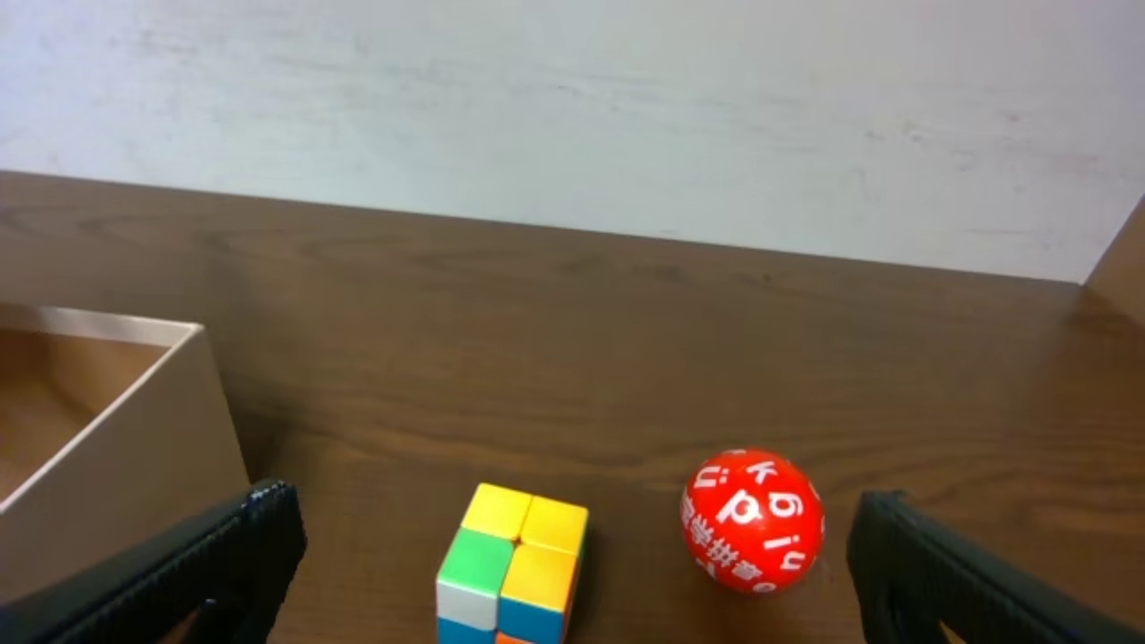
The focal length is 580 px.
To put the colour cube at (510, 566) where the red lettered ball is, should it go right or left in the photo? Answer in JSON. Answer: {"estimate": "right"}
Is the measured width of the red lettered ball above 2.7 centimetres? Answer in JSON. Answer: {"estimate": true}
